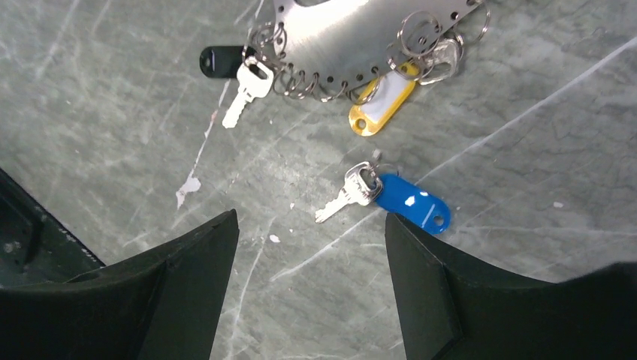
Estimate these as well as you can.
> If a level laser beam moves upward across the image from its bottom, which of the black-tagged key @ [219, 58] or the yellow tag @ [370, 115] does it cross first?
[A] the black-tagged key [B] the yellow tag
[B]
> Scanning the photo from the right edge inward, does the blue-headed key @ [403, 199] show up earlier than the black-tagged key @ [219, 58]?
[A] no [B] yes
[B]
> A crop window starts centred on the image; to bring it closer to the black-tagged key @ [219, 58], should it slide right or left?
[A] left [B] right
[A]
